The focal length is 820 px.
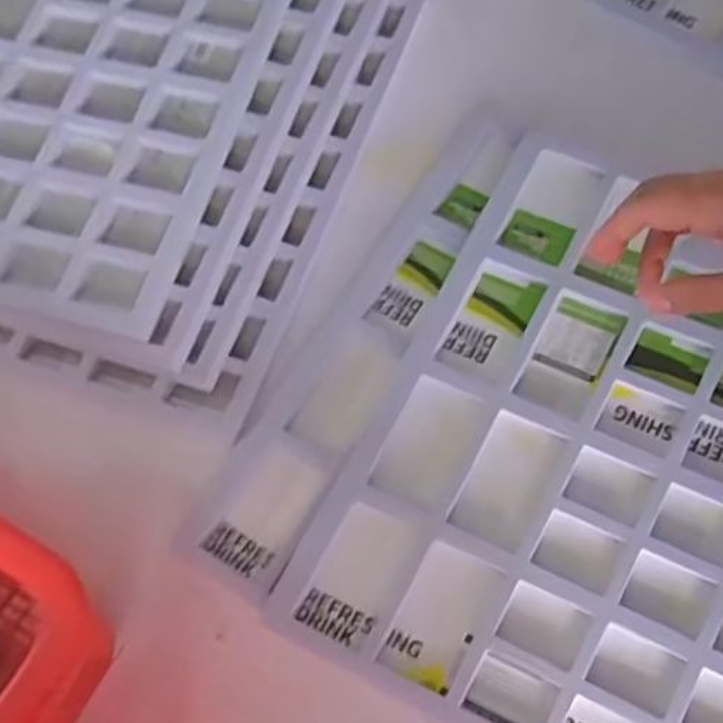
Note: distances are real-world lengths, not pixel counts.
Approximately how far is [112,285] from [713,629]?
1.647ft

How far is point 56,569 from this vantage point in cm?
50.5

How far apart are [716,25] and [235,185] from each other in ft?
1.359

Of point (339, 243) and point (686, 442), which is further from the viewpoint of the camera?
point (339, 243)

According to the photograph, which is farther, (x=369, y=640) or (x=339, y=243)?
(x=339, y=243)

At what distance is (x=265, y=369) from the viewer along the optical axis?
2.161 ft

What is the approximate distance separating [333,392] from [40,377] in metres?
0.241

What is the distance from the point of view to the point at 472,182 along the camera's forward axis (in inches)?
26.87

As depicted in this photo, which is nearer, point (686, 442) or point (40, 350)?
point (686, 442)

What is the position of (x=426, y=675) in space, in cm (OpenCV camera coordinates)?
(4.5, 21.0, 52.9)

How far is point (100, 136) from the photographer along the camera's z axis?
2.413 ft

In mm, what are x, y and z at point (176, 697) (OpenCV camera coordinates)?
(-123, 235, 581)

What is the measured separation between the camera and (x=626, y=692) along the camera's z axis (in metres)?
0.485

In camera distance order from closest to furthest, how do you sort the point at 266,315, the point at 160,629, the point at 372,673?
the point at 372,673
the point at 160,629
the point at 266,315

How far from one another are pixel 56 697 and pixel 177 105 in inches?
17.95

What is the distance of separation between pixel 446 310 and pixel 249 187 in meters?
0.189

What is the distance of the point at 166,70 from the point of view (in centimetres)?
72.1

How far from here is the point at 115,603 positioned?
2.079 feet

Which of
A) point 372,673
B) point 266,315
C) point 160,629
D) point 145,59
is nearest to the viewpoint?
point 372,673

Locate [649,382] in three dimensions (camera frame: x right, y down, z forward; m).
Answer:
(0.204, 0.015, 0.550)

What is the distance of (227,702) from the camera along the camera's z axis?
0.568 metres

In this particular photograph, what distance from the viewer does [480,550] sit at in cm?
54.0

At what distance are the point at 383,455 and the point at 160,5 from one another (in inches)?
17.03
